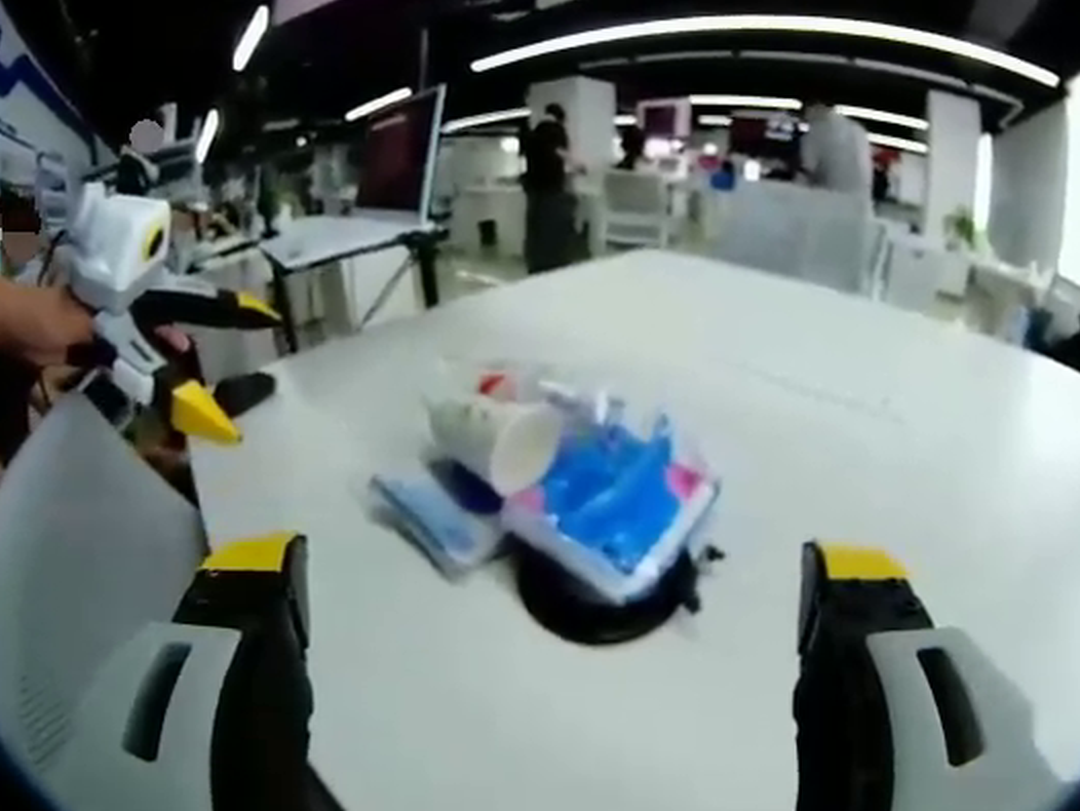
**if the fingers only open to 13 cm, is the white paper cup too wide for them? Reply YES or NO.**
NO

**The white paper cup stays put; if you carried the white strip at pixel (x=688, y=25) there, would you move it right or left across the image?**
left

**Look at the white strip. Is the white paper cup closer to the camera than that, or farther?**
closer

